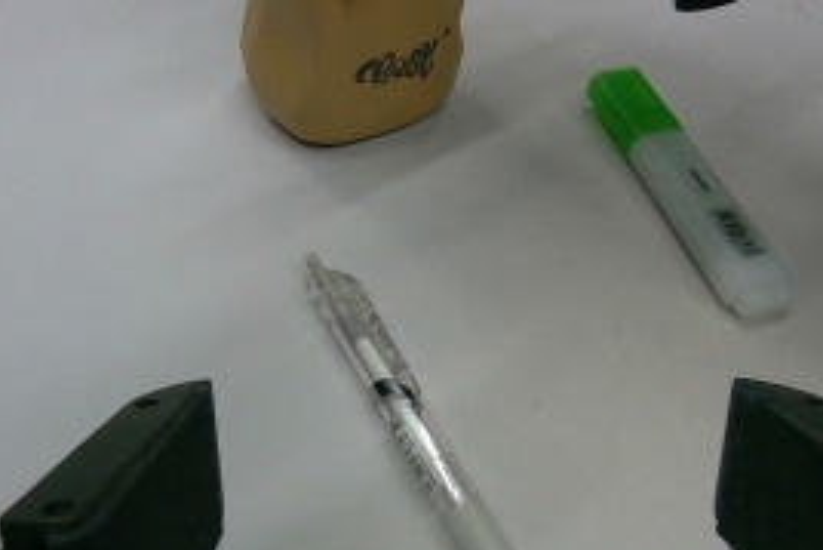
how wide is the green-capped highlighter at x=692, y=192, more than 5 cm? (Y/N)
N
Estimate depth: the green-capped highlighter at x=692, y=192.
Somewhere near 23.9 cm.
